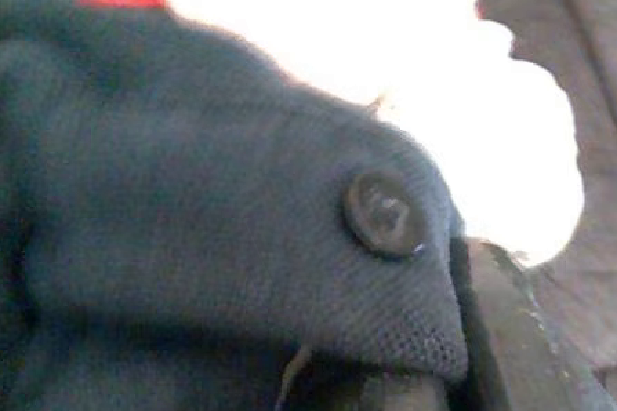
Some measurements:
Q1. How much jaw opening does the round button require? Give it in m.
A1. 0.011

Q2. I want to know how far the round button is from the camera. Give it in m.
A2. 0.064

Q3. Tell me how far into the scene the dark blue knitted garment sits, measured from the camera. Give it in m.
A3. 0.063

